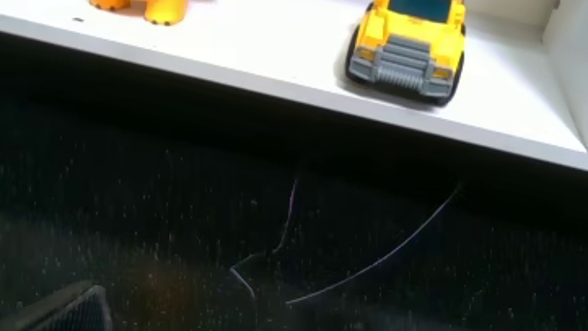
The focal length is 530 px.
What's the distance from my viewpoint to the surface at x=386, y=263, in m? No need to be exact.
Somewhere near 0.32 metres.

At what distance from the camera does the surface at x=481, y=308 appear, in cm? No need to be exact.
The depth is 30 centimetres.

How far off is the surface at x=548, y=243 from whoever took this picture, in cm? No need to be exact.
It's about 36 centimetres away.

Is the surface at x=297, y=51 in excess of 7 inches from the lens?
Yes.

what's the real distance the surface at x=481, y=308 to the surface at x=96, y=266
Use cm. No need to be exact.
Around 22 centimetres, point to point.

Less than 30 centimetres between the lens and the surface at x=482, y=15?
No.

